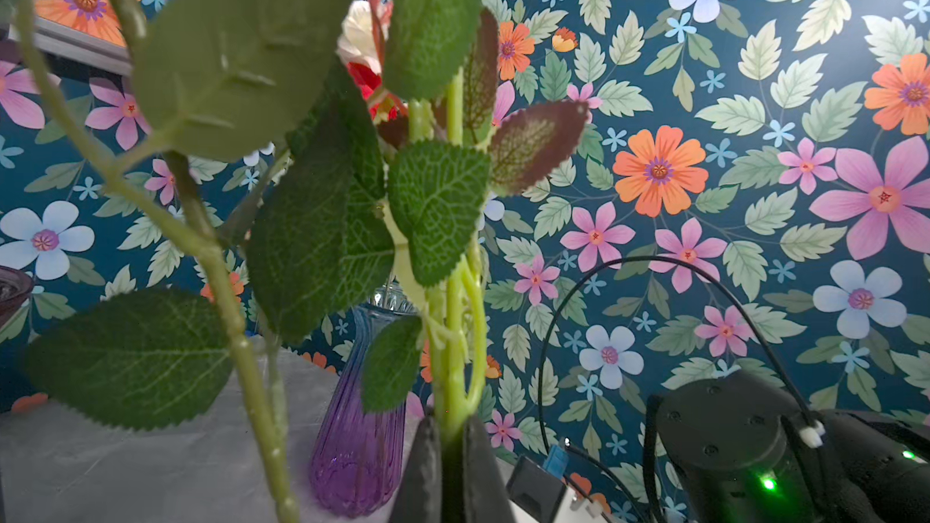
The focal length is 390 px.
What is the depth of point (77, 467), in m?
0.39
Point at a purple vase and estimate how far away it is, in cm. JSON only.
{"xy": [359, 442], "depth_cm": 42.0}
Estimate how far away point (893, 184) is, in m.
0.47
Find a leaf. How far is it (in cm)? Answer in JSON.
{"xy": [136, 362], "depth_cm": 9.1}
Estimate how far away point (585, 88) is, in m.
0.59
